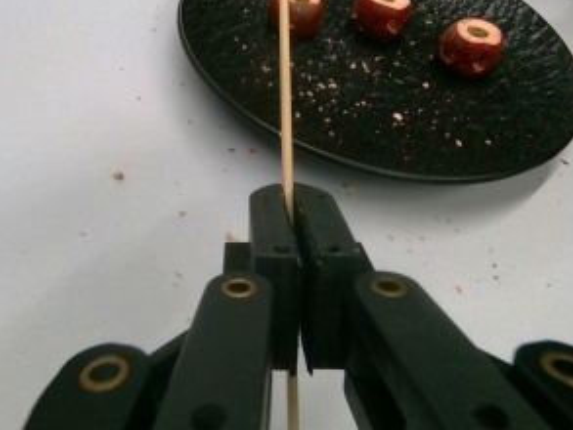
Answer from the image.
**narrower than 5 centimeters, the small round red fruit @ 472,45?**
Yes.

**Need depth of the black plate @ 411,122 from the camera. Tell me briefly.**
Its depth is about 19.7 centimeters.

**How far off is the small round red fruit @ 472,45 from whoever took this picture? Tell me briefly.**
Approximately 20.9 centimeters.

